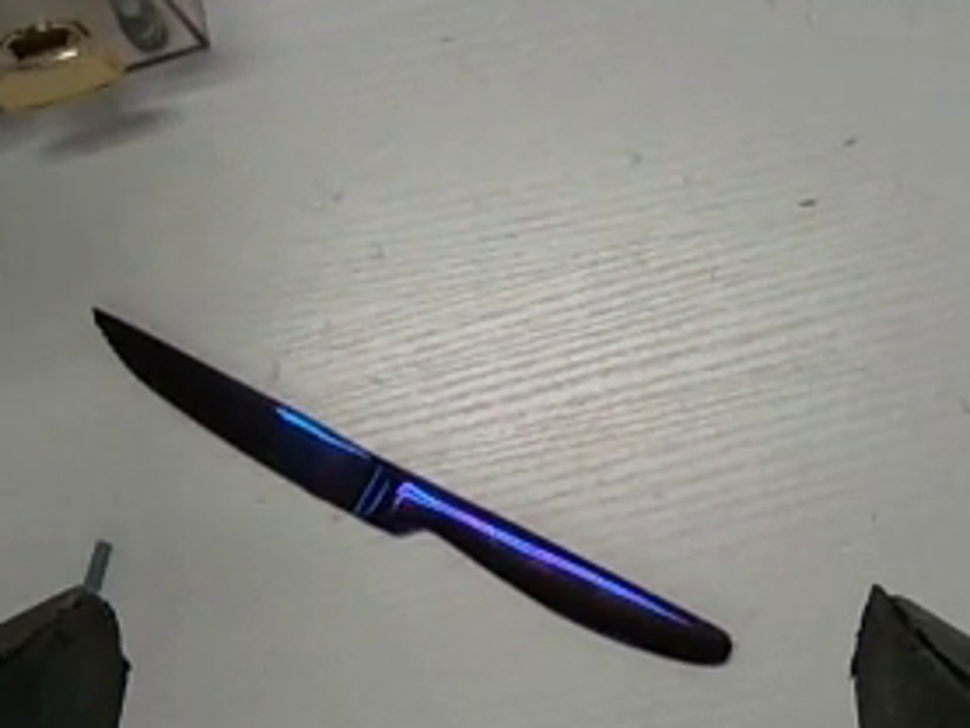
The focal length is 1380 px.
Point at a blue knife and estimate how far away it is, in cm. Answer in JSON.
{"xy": [421, 509], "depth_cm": 40.2}
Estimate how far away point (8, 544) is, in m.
0.417
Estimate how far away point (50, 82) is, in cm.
39.5
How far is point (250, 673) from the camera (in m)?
0.404
